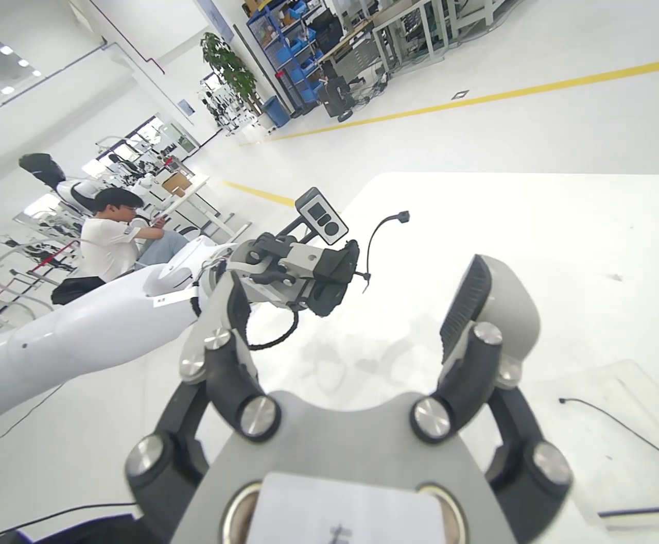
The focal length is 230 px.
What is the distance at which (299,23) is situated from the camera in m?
3.921

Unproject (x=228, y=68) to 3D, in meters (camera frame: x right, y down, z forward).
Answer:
(-2.406, -3.707, 4.578)

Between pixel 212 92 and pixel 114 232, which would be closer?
pixel 114 232

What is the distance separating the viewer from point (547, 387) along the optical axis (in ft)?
0.793

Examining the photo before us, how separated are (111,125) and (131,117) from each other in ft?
1.365

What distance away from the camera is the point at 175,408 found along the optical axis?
69mm

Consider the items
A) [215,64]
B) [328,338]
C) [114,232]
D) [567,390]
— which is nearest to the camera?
[567,390]

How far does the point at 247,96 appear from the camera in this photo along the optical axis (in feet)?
16.306

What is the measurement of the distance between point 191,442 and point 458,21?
14.645 ft

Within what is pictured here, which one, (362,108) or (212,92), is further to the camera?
(212,92)

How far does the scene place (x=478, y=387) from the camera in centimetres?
6.6

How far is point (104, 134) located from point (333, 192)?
5.786m

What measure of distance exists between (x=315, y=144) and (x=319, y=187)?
53.28 inches

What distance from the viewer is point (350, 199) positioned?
2.066m

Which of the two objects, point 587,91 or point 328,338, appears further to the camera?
point 587,91

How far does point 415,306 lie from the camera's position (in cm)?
36.9

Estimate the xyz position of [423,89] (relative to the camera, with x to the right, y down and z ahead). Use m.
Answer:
(0.904, -1.995, 2.773)

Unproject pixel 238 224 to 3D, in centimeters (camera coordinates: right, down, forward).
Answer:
(-143.3, -38.5, 295.7)

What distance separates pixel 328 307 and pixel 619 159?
1.716 metres

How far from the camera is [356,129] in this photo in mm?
3072

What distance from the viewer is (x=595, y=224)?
0.319 meters

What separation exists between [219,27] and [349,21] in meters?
2.666

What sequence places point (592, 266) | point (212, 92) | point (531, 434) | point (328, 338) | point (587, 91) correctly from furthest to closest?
point (212, 92)
point (587, 91)
point (328, 338)
point (592, 266)
point (531, 434)
